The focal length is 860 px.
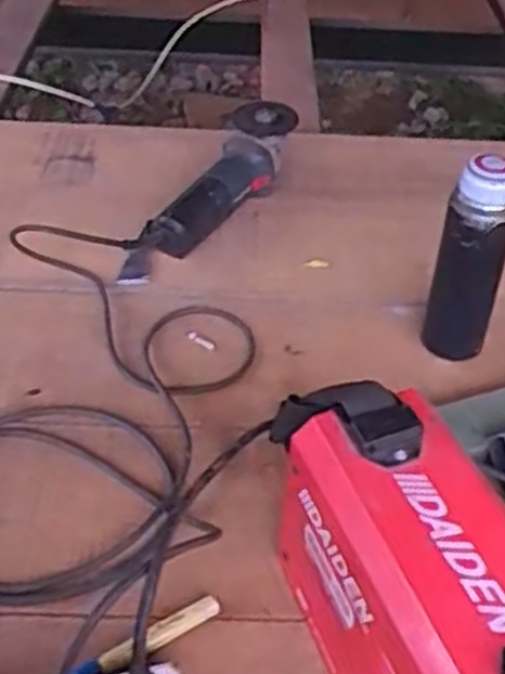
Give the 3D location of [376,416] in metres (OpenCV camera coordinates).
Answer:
(0.086, 0.054, 0.597)

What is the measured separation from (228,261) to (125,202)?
17.0 centimetres

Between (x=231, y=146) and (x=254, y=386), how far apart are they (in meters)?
0.374

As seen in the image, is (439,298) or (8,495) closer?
(8,495)

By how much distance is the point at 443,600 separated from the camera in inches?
20.35

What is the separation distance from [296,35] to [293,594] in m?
1.258

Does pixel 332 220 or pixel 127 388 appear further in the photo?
pixel 332 220

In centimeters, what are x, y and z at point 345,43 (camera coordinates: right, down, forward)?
(20.4, -64.4, 183.1)

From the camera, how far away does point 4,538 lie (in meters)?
0.733

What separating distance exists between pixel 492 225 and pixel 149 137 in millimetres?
595

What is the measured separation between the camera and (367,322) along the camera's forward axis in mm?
953

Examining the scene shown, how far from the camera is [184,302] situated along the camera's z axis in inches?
37.25

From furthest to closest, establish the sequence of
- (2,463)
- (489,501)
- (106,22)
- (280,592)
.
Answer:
(106,22) > (2,463) > (280,592) > (489,501)

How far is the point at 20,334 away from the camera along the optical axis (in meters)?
0.913

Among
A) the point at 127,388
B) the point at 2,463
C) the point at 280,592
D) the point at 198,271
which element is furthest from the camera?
the point at 198,271

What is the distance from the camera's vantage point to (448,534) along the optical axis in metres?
0.548

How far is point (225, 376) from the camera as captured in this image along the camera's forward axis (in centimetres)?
87.7

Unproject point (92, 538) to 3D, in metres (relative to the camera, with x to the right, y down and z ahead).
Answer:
(-0.133, 0.166, 0.732)

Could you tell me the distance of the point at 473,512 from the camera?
56.2 centimetres

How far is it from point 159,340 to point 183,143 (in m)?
0.393

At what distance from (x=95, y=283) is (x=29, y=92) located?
1.629 feet

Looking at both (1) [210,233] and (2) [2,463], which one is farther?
(1) [210,233]

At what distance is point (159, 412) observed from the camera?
2.720ft
